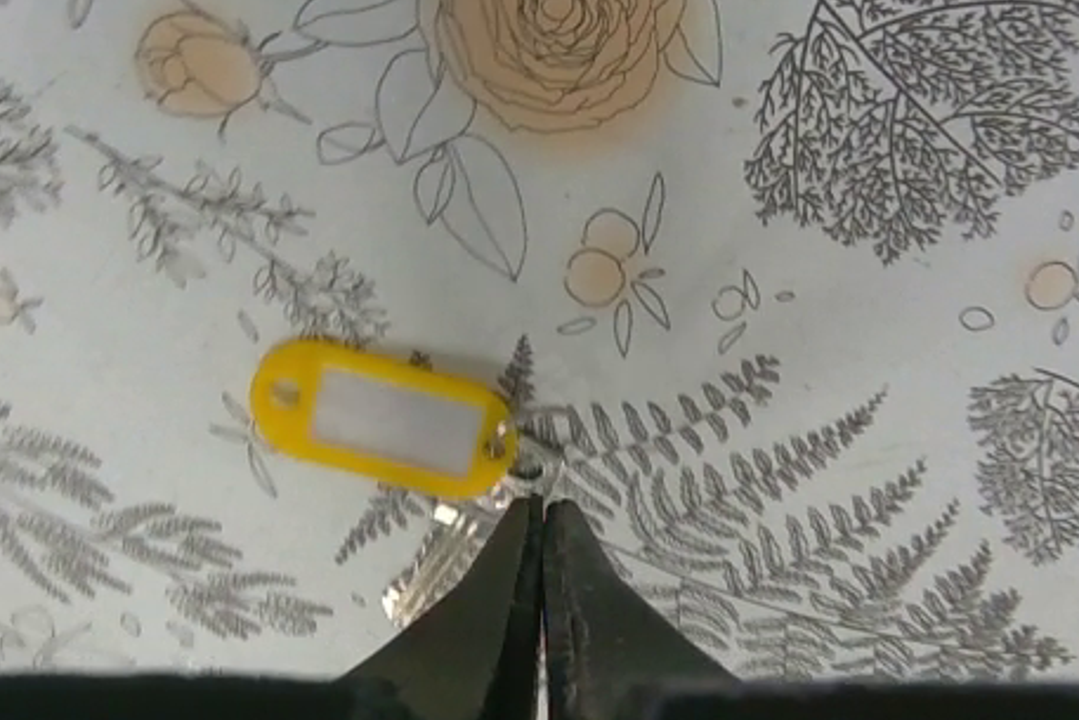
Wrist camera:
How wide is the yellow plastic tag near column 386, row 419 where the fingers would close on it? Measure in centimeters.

Roughly 2.4 cm

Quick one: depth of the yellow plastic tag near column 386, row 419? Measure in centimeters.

Roughly 16.8 cm

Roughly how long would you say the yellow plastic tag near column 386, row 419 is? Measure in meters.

Roughly 0.049 m

